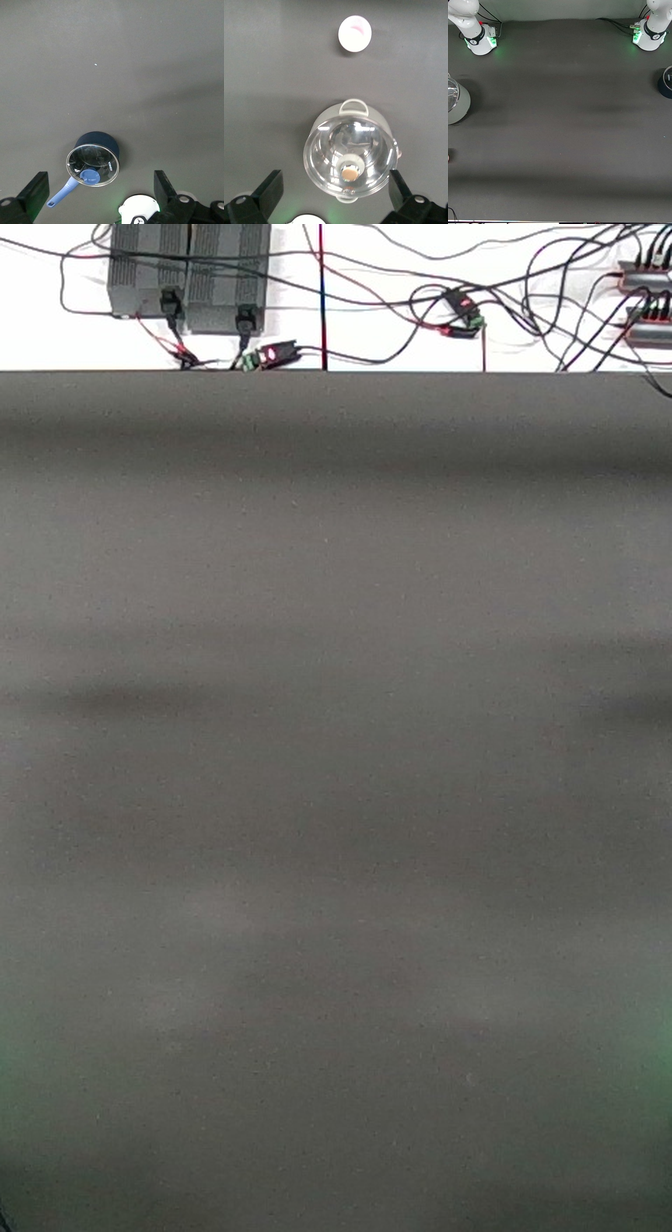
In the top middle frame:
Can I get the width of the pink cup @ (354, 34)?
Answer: 0.079 meters
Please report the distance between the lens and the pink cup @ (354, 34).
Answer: 0.484 meters
